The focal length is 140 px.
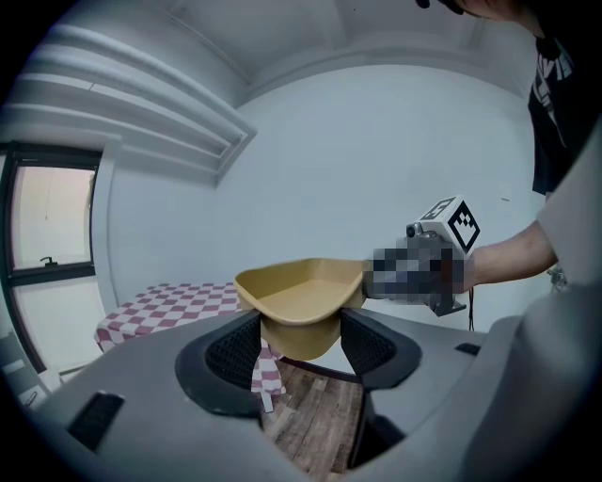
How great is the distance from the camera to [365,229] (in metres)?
0.766

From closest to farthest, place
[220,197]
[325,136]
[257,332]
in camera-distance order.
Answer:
[257,332] → [325,136] → [220,197]

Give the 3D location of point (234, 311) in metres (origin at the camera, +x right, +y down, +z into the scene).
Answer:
(-0.336, 0.356, 0.629)

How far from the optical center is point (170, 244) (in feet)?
3.053

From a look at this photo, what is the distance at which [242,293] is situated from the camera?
0.333 ft

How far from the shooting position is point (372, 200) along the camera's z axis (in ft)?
2.430

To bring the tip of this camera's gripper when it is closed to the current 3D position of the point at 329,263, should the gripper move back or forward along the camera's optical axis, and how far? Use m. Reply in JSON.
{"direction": "forward", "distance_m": 0.083}

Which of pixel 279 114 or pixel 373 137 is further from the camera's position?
pixel 279 114

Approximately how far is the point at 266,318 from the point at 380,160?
0.932 metres

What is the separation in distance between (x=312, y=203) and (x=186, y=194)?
3.691 feet

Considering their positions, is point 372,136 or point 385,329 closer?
point 385,329

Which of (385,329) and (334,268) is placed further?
(334,268)

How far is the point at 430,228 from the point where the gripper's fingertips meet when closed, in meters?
0.211

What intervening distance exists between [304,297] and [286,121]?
128.5cm

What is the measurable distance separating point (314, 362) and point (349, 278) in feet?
3.945

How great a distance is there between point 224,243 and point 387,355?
57.26 inches

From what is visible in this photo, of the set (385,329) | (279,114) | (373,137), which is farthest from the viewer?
(279,114)

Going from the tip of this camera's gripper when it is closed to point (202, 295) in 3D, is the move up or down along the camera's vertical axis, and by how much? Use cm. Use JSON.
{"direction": "down", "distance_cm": 29.3}

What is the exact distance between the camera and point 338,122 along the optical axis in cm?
77.8

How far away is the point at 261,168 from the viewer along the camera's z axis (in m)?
1.048

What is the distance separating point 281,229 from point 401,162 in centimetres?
86.5

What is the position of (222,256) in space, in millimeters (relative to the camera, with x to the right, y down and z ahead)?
(-785, 162, 1292)

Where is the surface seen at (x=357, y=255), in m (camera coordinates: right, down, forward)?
(0.326, 0.090, 0.791)

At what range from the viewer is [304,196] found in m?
0.907

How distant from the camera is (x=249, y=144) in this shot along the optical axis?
1098mm

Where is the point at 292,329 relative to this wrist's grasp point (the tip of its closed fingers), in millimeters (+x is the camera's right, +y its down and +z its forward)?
(-14, 2, -30)

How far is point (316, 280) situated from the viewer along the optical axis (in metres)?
0.194
